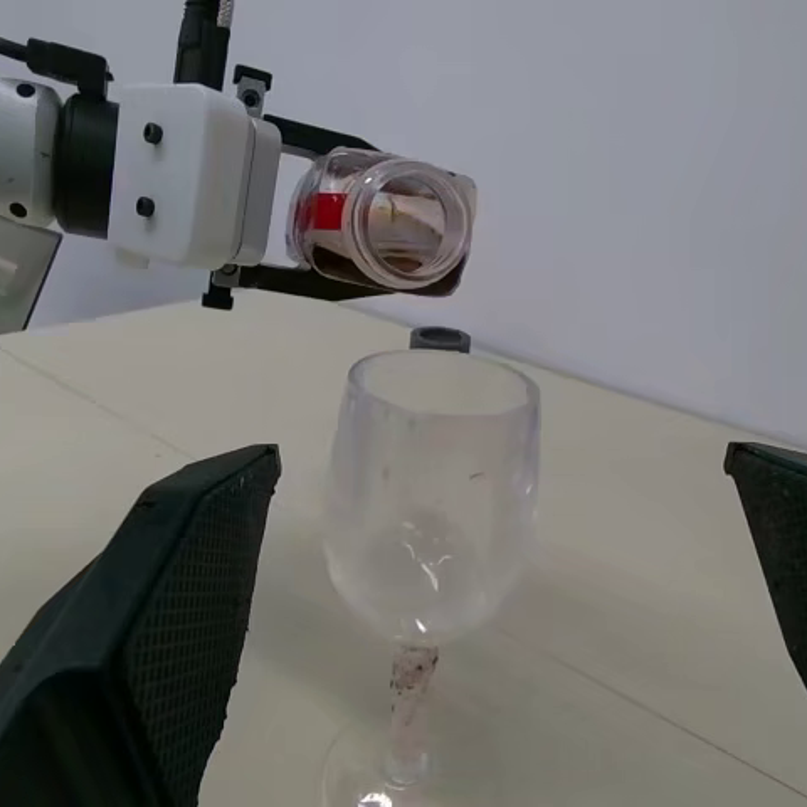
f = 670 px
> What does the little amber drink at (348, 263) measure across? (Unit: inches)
1.6 inches
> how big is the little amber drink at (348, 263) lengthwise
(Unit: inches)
2.3 inches
